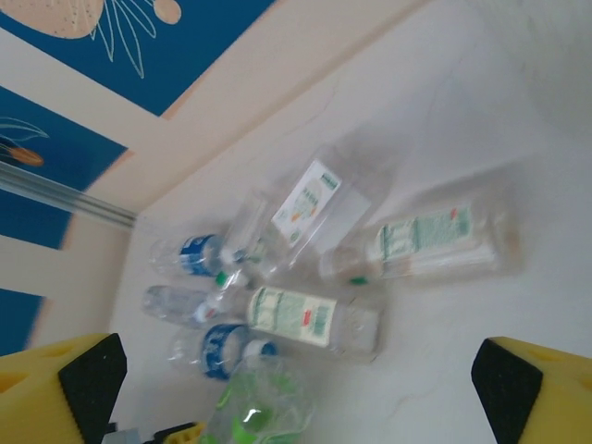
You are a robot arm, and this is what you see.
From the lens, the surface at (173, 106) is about 24.2 inches away.
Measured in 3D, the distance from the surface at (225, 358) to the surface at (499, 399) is 13.3 inches.
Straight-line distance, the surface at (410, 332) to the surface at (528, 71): 9.9 inches.
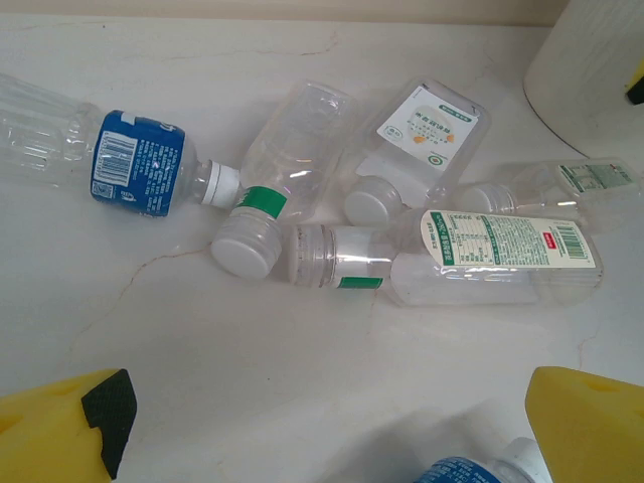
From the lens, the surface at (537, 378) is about 3.6 inches away.
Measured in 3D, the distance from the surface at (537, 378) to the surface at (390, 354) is 6.8 inches.
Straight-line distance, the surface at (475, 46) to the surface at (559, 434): 22.0 inches.
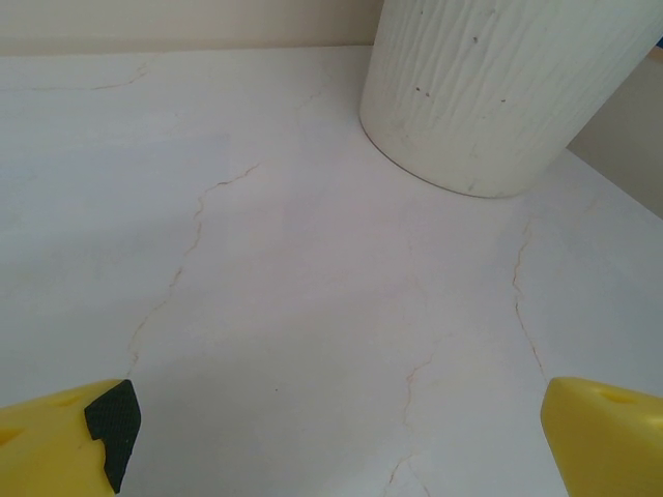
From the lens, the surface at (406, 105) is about 14.5 inches away.
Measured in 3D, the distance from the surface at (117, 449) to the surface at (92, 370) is 6.1 inches.
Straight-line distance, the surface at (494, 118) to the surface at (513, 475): 10.4 inches.
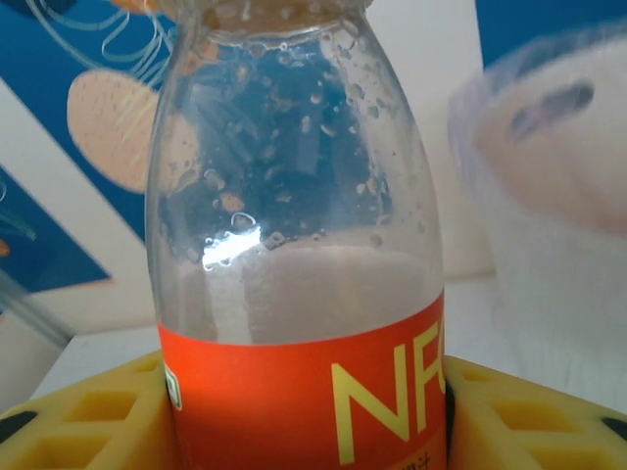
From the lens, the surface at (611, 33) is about 13.4 inches away.
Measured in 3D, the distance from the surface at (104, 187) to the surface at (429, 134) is 18.2 inches.
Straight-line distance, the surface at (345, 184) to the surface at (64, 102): 21.4 inches.
